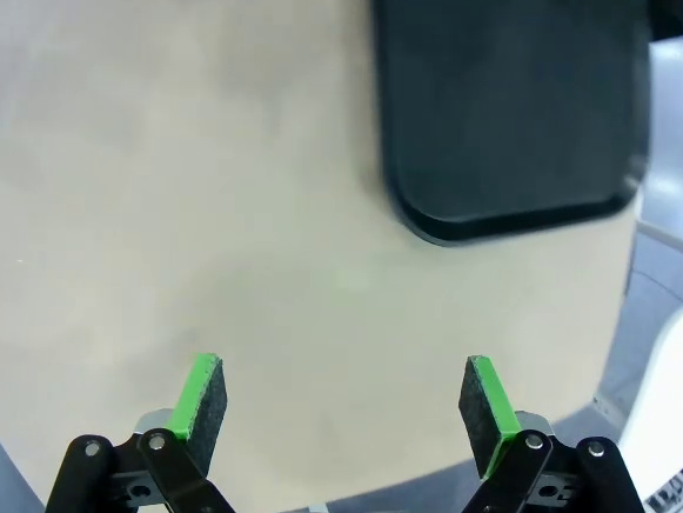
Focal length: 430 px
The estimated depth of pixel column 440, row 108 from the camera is 0.252 meters.
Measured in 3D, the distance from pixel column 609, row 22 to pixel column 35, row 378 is 0.523 meters.
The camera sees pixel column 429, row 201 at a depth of 0.274 meters.
